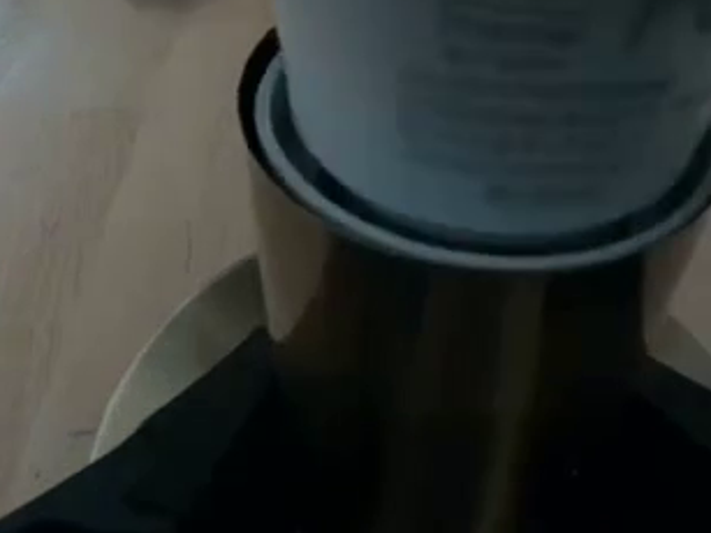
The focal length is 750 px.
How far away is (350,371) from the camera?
0.069 metres

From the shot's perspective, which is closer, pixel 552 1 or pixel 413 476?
pixel 552 1

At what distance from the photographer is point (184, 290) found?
0.141 meters

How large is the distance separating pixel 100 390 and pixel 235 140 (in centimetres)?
6.9

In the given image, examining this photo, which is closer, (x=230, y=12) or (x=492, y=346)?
(x=492, y=346)

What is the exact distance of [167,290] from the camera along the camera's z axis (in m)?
0.141

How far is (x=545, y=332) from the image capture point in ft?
0.199

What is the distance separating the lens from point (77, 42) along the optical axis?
203mm

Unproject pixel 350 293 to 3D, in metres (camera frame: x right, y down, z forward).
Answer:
(0.000, 0.002, 0.062)

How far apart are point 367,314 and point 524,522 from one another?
0.037m

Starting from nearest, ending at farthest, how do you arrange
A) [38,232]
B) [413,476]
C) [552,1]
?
1. [552,1]
2. [413,476]
3. [38,232]

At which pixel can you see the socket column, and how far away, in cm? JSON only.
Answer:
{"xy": [452, 418], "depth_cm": 6.9}

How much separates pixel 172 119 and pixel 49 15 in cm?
6.9

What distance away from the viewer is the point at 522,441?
0.072 meters

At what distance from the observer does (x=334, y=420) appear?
7.6 centimetres

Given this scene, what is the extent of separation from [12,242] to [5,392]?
37mm

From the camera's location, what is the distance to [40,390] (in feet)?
0.415

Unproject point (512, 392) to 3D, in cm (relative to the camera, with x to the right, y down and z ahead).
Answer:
(1.4, 1.1, 6.6)
